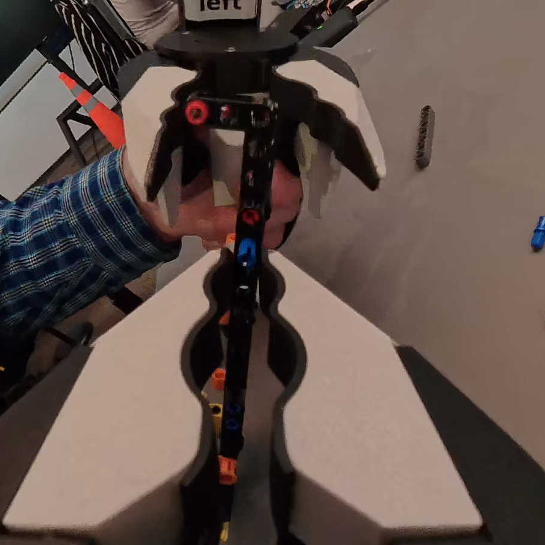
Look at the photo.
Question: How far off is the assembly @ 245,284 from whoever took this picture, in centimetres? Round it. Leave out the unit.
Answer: 13

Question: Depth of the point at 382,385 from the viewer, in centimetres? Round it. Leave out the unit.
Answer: 9

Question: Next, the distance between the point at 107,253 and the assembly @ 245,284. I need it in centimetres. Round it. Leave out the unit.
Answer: 23

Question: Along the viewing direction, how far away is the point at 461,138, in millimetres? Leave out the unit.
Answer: 317

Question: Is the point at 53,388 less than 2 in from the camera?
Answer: No.

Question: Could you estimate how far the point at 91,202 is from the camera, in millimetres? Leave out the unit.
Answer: 323

